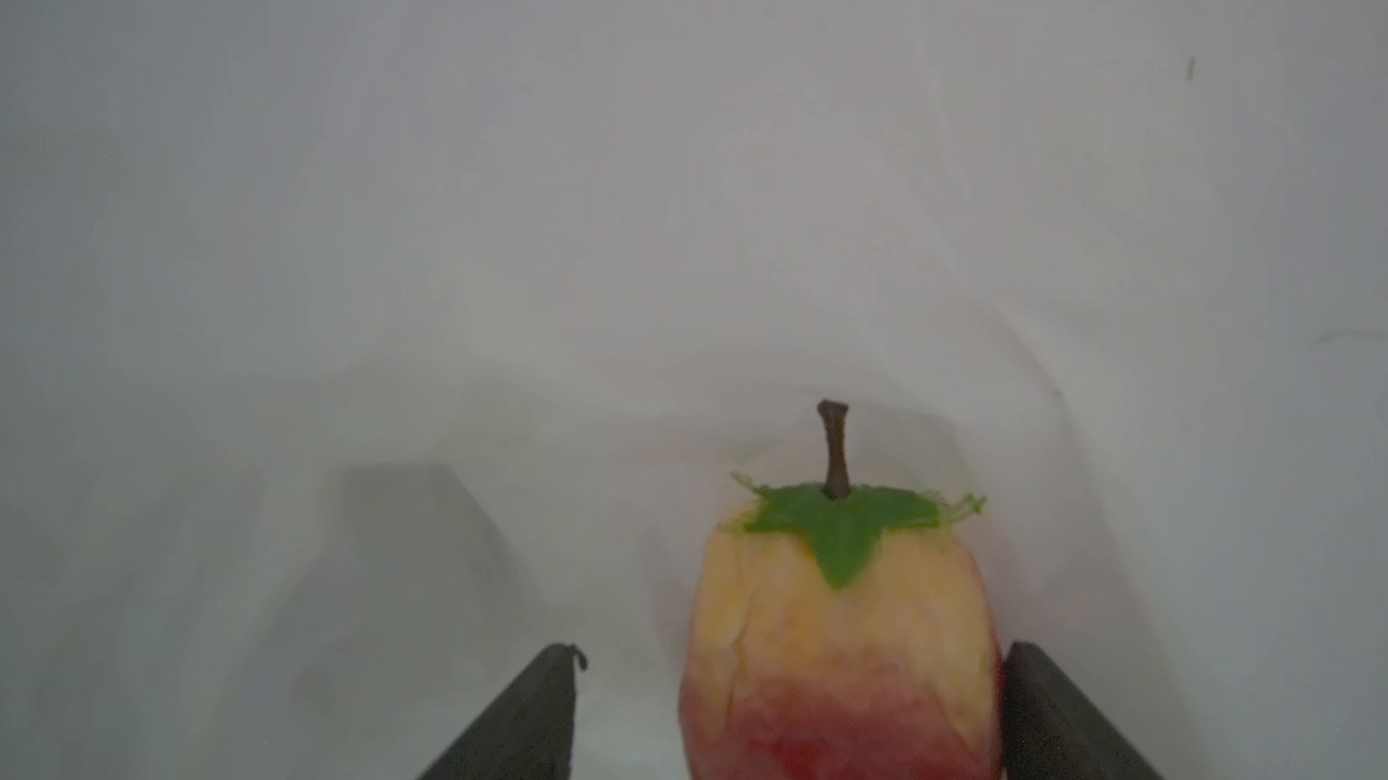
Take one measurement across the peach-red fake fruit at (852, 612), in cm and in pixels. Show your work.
Physical size ≈ 4.1 cm
Edge pixels: (693, 612), (990, 612)
Apparent size = 990 − 693 = 297 px
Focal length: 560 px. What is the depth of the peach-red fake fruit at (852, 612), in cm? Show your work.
Distance from the camera = focal length × physical size / apparent size = 560 × 4.1 / 297 = 7.7 cm
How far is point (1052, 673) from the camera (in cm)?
7.7
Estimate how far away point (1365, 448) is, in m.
0.10
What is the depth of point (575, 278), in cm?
15.8
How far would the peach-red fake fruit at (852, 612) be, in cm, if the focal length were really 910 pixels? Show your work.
Distance from the camera = focal length × physical size / apparent size = 910 × 4.1 / 297 = 12.6 cm
